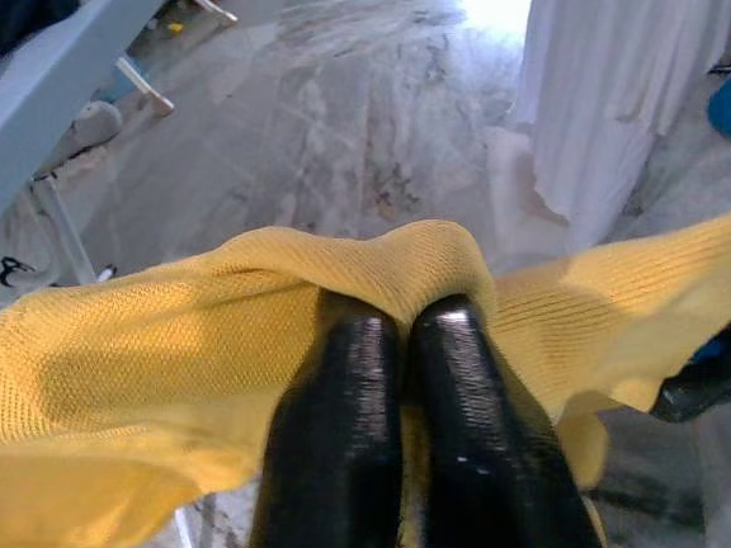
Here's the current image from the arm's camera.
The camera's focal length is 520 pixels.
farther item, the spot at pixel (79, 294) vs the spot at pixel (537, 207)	The spot at pixel (537, 207)
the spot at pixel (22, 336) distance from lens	101 mm
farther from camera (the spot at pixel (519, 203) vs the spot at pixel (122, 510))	The spot at pixel (519, 203)
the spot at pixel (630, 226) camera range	1032 mm
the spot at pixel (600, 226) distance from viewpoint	974 mm
